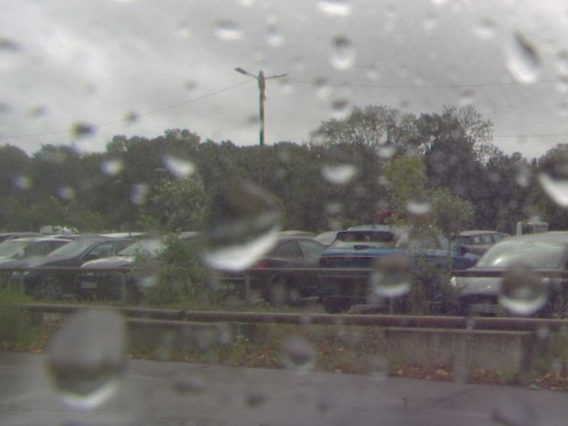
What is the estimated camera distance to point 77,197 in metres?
79.1

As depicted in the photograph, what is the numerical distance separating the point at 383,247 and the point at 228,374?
15.8 ft

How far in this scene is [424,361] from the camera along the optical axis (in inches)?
293

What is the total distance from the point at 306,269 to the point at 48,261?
26.9ft

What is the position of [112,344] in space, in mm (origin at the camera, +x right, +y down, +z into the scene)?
(-2123, 1635, 10475)

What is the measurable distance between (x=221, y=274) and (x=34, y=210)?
3502 cm

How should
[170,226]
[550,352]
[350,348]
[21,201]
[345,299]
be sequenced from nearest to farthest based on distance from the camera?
[550,352] → [350,348] → [345,299] → [170,226] → [21,201]

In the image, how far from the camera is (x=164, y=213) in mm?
13497

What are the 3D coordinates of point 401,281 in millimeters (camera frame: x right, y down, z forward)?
(1942, 1089, 12479)

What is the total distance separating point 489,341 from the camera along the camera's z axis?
23.2 ft

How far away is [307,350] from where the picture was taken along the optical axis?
29.7ft

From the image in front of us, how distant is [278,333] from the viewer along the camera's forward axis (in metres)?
9.03

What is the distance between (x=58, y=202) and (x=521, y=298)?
36613 mm

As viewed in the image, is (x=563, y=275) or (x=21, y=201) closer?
(x=563, y=275)

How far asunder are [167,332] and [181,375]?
190cm

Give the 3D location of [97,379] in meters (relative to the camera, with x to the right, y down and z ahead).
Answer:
(-1.80, 1.62, 8.20)

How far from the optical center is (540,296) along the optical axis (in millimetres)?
10178

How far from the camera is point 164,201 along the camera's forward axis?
13.9 m

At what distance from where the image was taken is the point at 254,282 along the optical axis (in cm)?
1460

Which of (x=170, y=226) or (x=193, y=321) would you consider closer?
(x=193, y=321)

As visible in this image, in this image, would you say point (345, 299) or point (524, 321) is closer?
point (524, 321)

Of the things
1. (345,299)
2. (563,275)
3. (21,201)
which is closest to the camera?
(563,275)

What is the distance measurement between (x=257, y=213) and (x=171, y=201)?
20.1 metres
